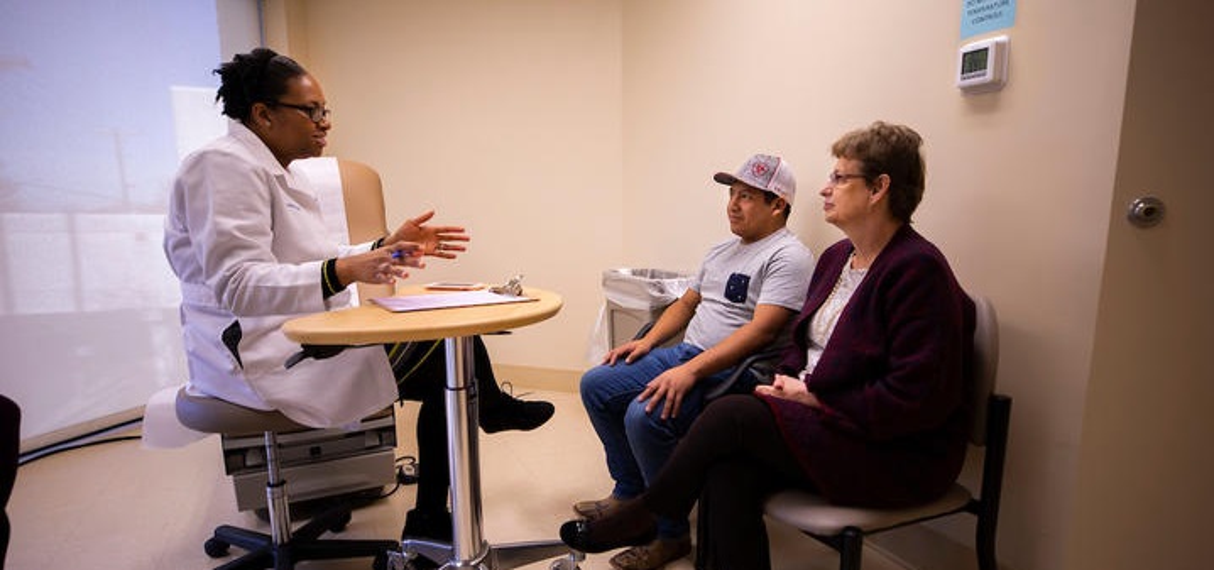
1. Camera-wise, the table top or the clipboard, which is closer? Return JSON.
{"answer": "table top"}
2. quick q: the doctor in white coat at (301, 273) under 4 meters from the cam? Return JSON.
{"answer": true}
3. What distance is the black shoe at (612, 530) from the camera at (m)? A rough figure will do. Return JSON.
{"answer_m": 1.6}
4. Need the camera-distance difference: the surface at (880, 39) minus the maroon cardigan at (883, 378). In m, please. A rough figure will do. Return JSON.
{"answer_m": 0.4}
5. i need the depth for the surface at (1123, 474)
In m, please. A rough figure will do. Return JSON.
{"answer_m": 1.5}
